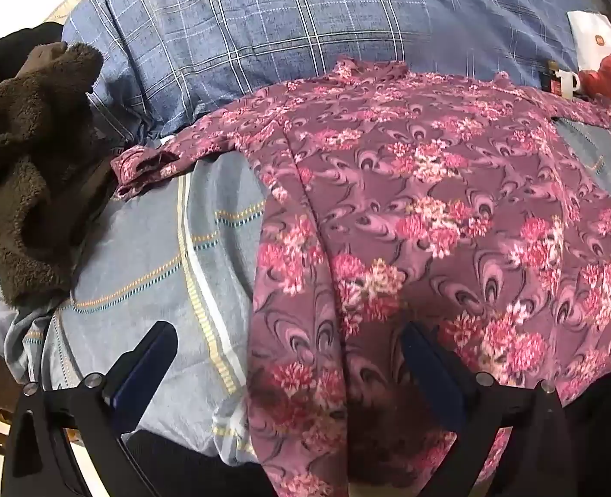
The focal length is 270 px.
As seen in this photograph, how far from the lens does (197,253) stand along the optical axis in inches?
7.92

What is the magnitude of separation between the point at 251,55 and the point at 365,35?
180mm

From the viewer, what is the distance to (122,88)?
1.212 feet

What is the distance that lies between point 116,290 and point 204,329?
0.12 metres

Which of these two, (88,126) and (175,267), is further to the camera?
(88,126)

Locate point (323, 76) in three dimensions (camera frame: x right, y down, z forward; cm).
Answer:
(3.0, -26.8, 35.2)

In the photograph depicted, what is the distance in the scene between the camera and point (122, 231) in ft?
0.85

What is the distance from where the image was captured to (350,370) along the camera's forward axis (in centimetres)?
11.9

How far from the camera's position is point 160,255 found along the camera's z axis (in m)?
0.21

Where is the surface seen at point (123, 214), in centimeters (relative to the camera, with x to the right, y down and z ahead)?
(-23.2, -4.4, 28.0)

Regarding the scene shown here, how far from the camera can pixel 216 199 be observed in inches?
9.13

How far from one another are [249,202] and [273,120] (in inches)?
5.23

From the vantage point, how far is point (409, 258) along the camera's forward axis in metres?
0.14

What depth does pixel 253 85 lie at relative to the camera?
371mm

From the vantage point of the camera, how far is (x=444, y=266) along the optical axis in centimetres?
13.4

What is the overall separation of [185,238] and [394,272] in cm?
17.3

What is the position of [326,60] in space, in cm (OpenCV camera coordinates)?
(3.5, -28.7, 33.3)

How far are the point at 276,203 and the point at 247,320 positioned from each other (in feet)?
0.29

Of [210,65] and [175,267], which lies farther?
[210,65]

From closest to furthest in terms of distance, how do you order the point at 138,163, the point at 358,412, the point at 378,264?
the point at 358,412 → the point at 378,264 → the point at 138,163

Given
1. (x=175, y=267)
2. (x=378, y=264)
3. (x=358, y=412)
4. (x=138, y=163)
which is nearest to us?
(x=358, y=412)

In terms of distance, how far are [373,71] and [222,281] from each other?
1.227 ft

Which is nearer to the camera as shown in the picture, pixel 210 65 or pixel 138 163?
pixel 138 163
